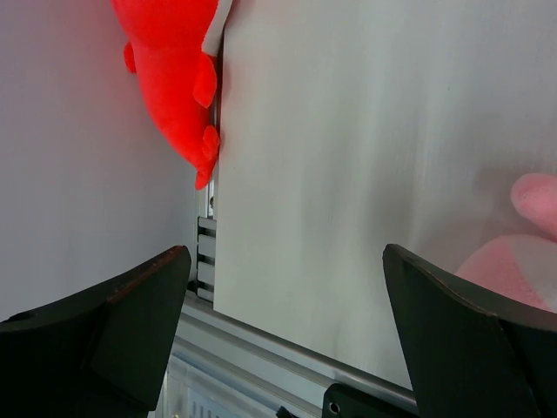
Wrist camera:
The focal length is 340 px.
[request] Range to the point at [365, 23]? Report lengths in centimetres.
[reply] 22.3
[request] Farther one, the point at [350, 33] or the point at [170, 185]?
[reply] point at [170, 185]
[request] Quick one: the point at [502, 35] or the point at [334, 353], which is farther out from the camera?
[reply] point at [334, 353]
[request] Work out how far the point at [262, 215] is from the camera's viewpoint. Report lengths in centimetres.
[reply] 28.8
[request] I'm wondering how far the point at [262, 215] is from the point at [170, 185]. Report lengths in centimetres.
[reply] 12.3
